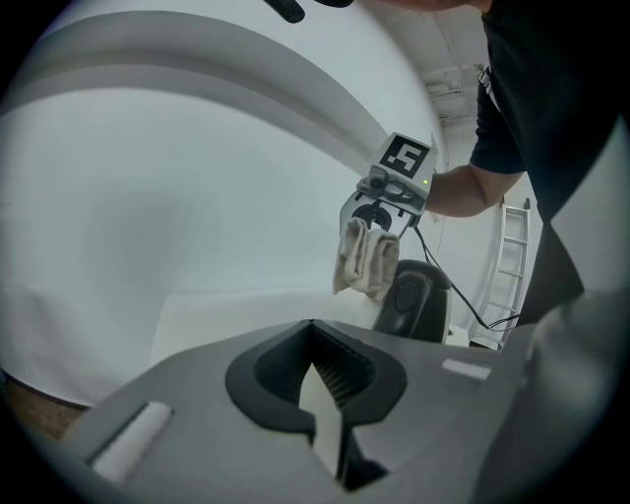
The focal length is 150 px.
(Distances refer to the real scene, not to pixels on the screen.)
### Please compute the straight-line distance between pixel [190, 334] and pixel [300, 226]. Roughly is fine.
44 centimeters

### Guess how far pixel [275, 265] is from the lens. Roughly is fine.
50 centimeters

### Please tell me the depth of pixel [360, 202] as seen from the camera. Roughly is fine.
21 centimeters

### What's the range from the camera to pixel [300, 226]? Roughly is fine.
53 centimeters

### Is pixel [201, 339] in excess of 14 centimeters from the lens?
Yep

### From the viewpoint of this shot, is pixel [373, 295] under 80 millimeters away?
Nope

